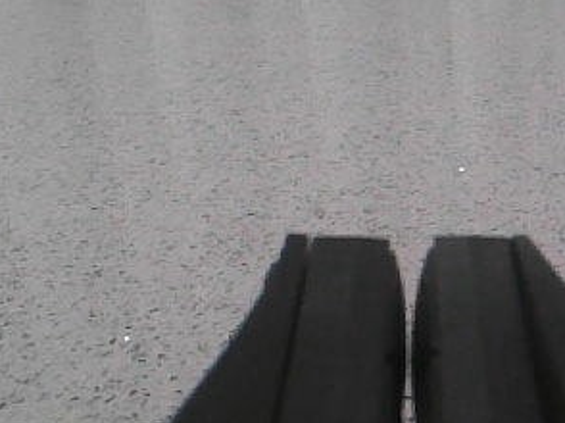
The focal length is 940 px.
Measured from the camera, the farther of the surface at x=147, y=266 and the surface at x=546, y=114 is the surface at x=546, y=114.
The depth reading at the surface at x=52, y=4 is 31.2 inches.
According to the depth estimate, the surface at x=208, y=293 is 13.5 inches from the camera.
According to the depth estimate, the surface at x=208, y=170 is 17.4 inches from the camera.
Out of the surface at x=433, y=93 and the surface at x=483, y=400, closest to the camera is the surface at x=483, y=400.
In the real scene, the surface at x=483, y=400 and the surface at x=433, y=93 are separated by 17.2 inches, point to point.
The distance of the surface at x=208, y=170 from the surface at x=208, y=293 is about 4.3 inches.
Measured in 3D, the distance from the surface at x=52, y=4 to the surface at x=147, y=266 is 19.2 inches.
